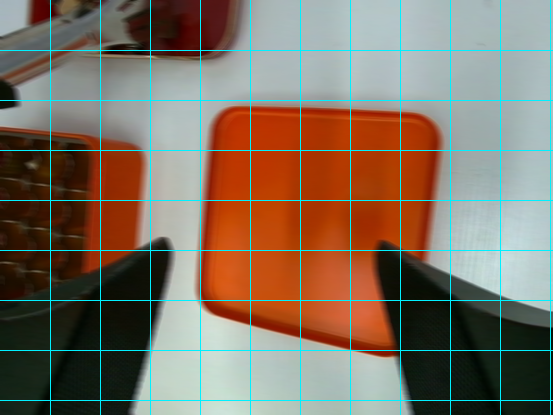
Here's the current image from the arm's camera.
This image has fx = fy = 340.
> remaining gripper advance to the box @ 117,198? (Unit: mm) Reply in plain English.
The gripper's remaining advance to be level with the box @ 117,198 is 118 mm.
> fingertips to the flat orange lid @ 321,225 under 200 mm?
Yes.
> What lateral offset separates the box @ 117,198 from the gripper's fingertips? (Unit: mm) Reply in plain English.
The left-right offset of the box @ 117,198 with respect to the end effector is 143 mm to the left.
